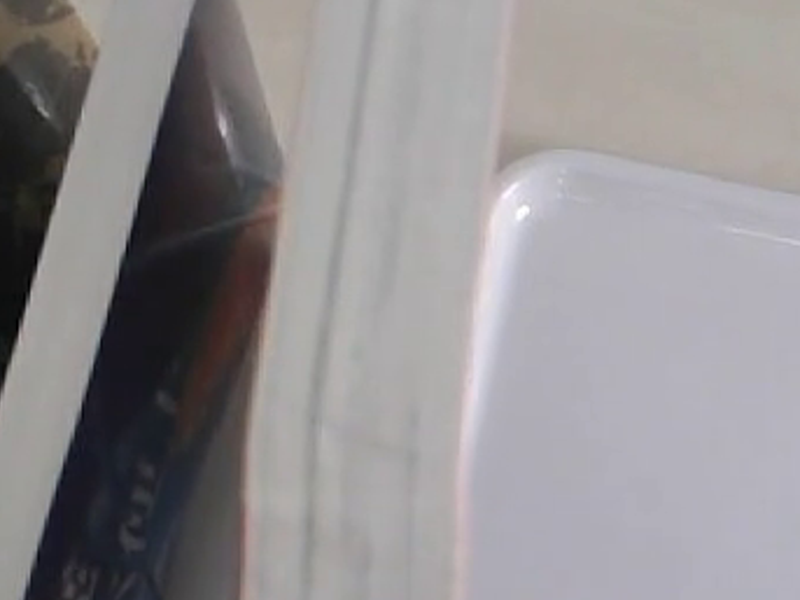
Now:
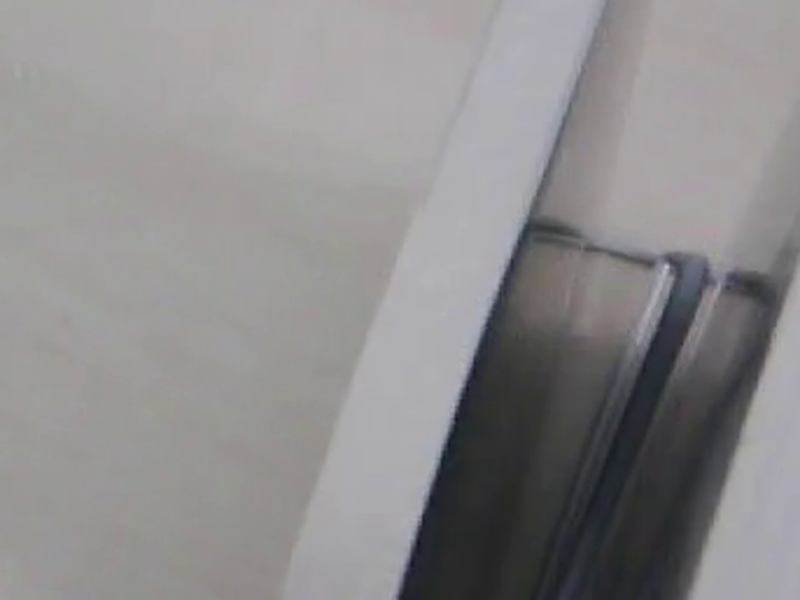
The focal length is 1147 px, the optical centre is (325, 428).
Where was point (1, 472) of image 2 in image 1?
out of view
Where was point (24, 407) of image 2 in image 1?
out of view
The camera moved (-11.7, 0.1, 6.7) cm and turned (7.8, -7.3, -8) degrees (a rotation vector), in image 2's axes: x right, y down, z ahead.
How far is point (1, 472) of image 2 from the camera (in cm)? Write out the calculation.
Same point in image 1: out of view, so can't triangulate
Depth by eye: about 34.4 cm
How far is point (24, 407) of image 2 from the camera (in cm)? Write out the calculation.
Same point in image 1: out of view, so can't triangulate
Depth by eye: about 35.0 cm
